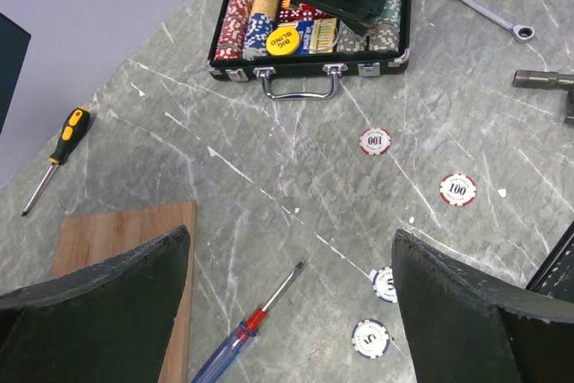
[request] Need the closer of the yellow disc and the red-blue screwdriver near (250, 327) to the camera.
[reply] The closer one is the red-blue screwdriver.
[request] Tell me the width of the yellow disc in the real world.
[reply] About 4.9 cm, judging by the image.
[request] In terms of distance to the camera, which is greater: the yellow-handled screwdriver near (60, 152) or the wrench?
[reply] That would be the yellow-handled screwdriver.
